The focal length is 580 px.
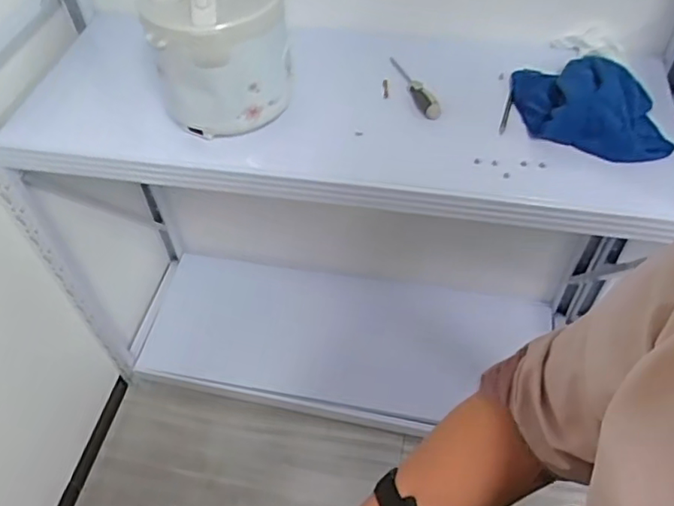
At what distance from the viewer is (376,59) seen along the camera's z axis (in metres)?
1.028

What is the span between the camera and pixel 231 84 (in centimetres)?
86.4

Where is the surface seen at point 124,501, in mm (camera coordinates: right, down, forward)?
(-565, 658, 1548)

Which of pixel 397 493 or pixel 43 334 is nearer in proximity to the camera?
pixel 397 493

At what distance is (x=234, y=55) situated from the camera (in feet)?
2.705

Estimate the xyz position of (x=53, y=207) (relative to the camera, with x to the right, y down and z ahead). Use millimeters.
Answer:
(-650, -103, 1334)

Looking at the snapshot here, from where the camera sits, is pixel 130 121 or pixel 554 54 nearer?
pixel 554 54

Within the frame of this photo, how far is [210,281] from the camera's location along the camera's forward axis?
1724 mm

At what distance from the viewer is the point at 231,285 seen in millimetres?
1708

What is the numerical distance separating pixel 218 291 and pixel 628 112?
1.182 m

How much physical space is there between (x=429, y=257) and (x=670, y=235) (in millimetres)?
980

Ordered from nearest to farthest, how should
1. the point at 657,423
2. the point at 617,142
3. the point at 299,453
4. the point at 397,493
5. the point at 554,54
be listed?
the point at 657,423
the point at 397,493
the point at 617,142
the point at 554,54
the point at 299,453

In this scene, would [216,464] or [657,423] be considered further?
[216,464]

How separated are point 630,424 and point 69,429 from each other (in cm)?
159.0

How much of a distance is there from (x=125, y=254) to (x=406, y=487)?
4.761ft

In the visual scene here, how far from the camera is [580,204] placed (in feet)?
2.710

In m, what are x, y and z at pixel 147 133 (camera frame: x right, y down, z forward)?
(-0.456, -0.288, 1.401)

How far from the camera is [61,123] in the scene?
1359 millimetres

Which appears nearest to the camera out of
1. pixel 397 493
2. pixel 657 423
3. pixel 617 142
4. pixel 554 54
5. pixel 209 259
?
pixel 657 423

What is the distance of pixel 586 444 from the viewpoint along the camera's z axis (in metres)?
0.392

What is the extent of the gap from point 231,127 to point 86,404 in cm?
102.5

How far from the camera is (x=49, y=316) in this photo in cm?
136.7

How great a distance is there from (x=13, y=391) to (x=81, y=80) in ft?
2.491
